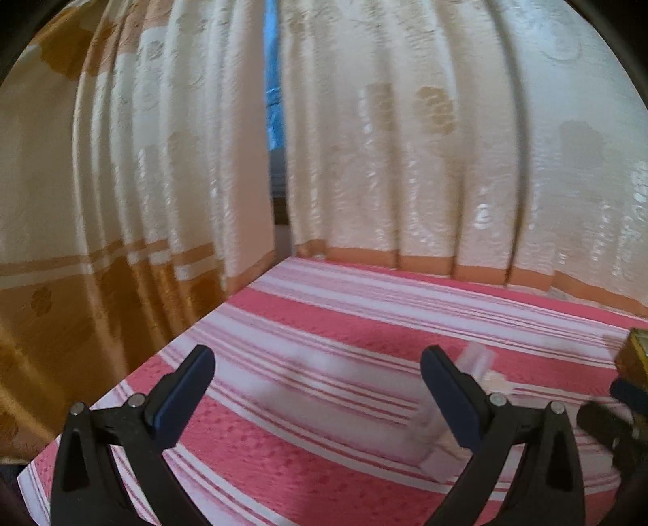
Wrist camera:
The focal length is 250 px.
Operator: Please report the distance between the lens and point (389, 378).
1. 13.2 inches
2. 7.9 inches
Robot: 2
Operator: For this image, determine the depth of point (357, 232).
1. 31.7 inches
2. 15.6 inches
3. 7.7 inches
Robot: 2
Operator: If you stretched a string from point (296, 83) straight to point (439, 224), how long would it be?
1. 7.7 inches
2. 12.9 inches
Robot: 2
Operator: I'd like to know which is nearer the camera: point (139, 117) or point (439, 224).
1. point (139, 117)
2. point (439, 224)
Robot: 2
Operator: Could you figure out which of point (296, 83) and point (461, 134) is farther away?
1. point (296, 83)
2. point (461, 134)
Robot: 1
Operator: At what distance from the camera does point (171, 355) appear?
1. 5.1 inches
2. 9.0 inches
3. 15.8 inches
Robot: 2
